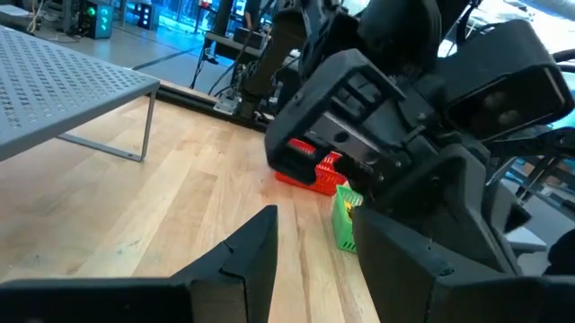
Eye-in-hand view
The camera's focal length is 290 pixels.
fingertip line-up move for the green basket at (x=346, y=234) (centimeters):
right 7.4 and down 19.4
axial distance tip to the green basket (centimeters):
27.9
